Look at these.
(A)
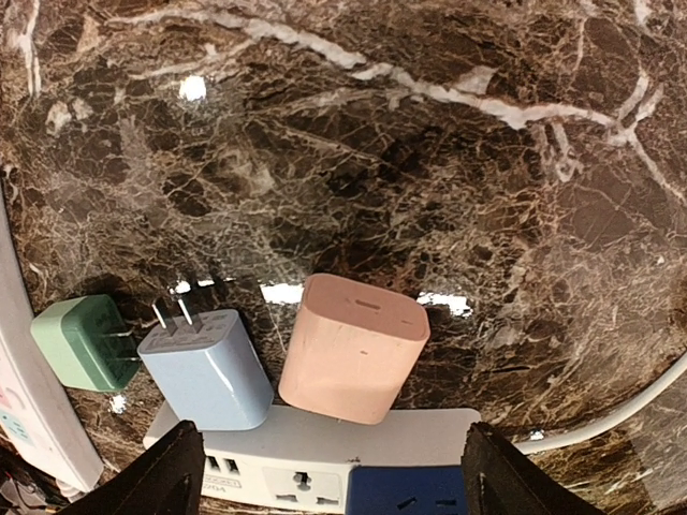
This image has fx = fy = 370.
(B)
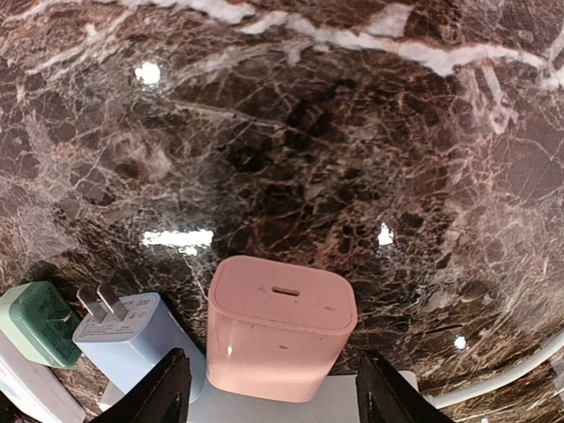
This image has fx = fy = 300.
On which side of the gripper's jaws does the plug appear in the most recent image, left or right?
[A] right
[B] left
B

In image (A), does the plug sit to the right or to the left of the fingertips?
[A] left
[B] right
A

